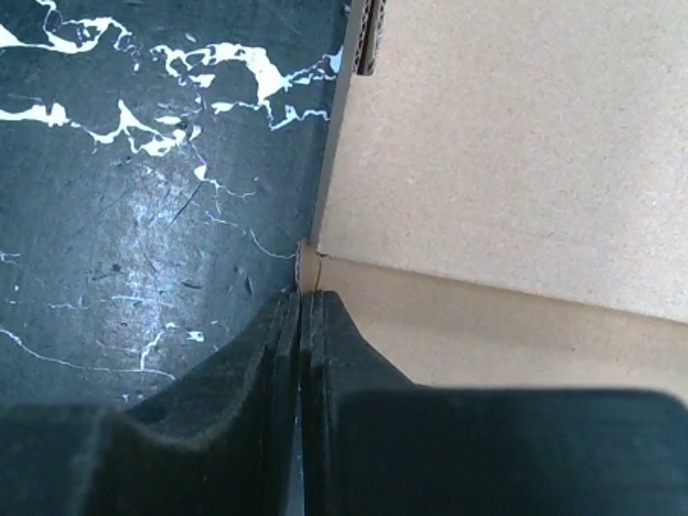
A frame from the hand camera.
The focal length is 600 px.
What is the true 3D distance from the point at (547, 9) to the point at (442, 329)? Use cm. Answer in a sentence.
Between the point at (547, 9) and the point at (442, 329), the distance is 8.9 centimeters.
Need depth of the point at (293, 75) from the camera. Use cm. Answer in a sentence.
Seen from the camera, the point at (293, 75) lies at a depth of 15.8 centimeters.
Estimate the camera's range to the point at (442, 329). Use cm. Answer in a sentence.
The distance from the camera to the point at (442, 329) is 16.3 centimeters.
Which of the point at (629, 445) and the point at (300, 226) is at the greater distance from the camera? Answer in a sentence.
Depth comparison of the point at (629, 445) and the point at (300, 226): the farther is the point at (300, 226).
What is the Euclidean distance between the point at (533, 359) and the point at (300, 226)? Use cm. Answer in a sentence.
In the real scene, the point at (533, 359) and the point at (300, 226) are separated by 7.3 centimeters, point to point.
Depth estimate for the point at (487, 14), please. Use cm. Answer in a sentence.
The estimated depth of the point at (487, 14) from the camera is 15.5 centimeters.
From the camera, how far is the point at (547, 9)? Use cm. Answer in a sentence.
The z-distance from the camera to the point at (547, 9) is 15.6 centimeters.
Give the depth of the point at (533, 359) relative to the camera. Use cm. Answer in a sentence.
From the viewpoint of this photo, the point at (533, 359) is 16.5 centimeters away.
